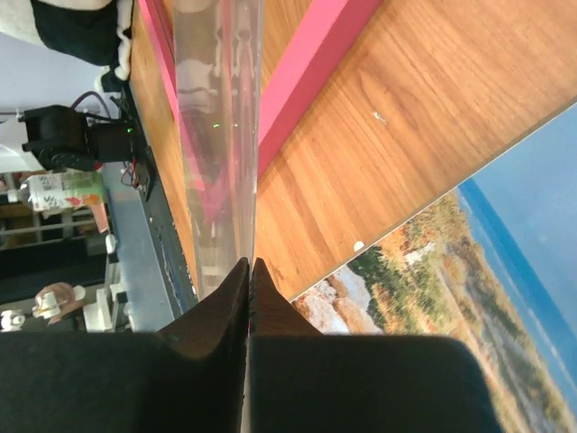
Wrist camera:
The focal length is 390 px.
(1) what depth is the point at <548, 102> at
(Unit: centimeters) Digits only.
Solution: 12.8
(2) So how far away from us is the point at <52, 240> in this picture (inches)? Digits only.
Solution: 159.2
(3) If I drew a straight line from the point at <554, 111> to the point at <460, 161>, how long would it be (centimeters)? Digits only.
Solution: 3.6
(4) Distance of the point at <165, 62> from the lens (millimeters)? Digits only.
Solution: 395
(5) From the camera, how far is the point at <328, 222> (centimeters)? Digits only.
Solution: 23.4
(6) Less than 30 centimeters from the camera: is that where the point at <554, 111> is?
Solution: Yes.
